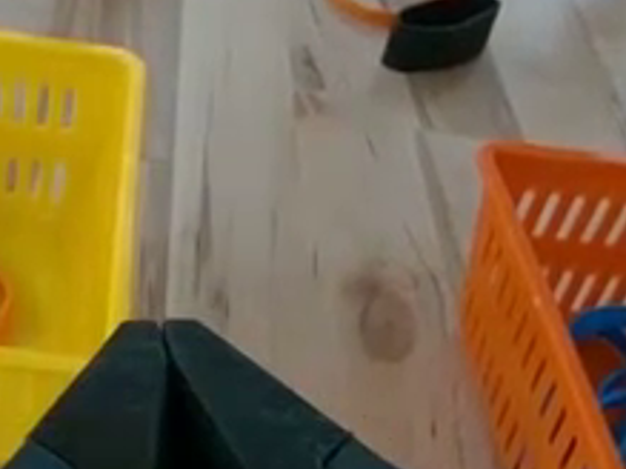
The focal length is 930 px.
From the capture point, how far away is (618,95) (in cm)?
41.7

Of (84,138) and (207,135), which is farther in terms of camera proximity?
(207,135)

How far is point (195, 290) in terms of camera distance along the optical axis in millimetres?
273

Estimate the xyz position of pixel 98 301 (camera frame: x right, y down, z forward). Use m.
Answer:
(-0.047, 0.015, 0.199)

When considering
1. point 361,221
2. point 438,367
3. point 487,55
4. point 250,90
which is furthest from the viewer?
point 487,55

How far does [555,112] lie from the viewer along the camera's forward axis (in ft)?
1.294

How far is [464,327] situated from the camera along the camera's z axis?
0.286m

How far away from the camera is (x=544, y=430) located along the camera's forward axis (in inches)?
8.98

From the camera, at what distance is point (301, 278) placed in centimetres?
28.9

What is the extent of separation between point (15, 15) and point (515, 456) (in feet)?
0.791

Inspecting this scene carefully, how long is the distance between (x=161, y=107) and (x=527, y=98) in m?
0.152

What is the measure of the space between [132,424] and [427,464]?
186 mm

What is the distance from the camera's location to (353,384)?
264 mm

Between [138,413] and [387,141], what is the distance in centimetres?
28.2

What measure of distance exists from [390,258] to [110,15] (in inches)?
6.11

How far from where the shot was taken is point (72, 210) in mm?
267

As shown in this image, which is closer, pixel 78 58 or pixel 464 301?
pixel 78 58

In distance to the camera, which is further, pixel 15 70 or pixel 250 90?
pixel 250 90

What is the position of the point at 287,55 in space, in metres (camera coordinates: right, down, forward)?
(-0.011, -0.072, 0.378)

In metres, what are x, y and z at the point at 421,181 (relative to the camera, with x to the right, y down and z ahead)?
(0.036, -0.019, 0.341)

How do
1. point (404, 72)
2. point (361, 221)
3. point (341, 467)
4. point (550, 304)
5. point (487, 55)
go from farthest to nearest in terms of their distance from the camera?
point (487, 55) → point (404, 72) → point (361, 221) → point (550, 304) → point (341, 467)

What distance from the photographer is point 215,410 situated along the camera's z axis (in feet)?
0.267

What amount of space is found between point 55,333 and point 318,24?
0.209m
